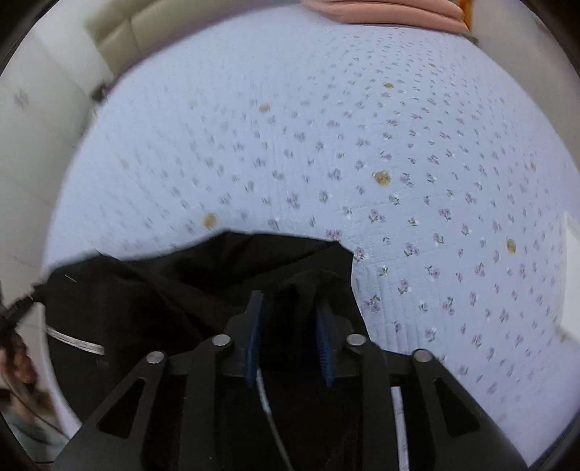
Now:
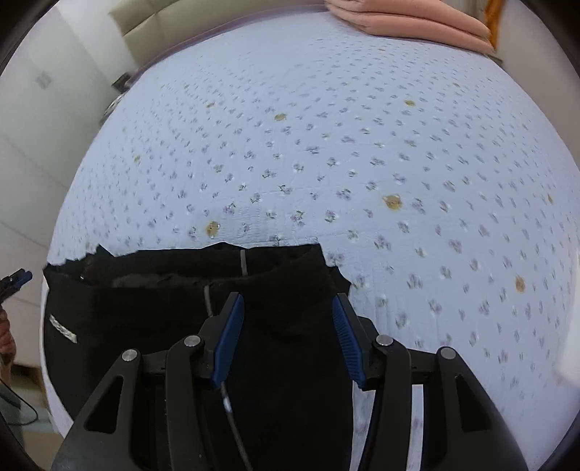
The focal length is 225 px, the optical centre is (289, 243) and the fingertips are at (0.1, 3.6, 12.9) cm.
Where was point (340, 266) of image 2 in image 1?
[339, 240]
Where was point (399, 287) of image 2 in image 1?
[397, 256]
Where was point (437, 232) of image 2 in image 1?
[426, 202]
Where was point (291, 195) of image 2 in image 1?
[284, 180]
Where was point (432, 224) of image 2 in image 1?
[421, 195]
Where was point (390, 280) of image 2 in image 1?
[388, 250]
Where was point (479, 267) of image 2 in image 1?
[470, 232]
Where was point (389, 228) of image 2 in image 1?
[381, 202]
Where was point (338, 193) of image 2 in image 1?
[329, 174]
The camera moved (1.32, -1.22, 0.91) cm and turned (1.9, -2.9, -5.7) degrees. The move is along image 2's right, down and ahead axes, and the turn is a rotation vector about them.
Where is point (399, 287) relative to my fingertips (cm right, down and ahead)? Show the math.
Same point in image 1: (397, 256)
Lens distortion: too large to triangulate
Depth by eye ≈ 21.2 cm
Right of the camera ≈ 11.5 cm
Down from the camera ≈ 4.7 cm
Offset = (right, down, depth) − fingertips = (11.5, 4.7, 21.2) − (0.1, 3.6, 12.9) = (11.4, 1.1, 8.3) cm
Would the fingertips close on that exact spot? no
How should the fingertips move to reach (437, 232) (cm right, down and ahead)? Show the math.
Same point in image 1: (426, 202)
Lens distortion: too large to triangulate
Depth by eye ≈ 22.7 cm
Right of the camera ≈ 17.8 cm
Down from the camera ≈ -1.3 cm
Offset = (right, down, depth) − fingertips = (17.8, -1.3, 22.7) − (0.1, 3.6, 12.9) = (17.7, -4.9, 9.8) cm
Would the fingertips close on that exact spot? no
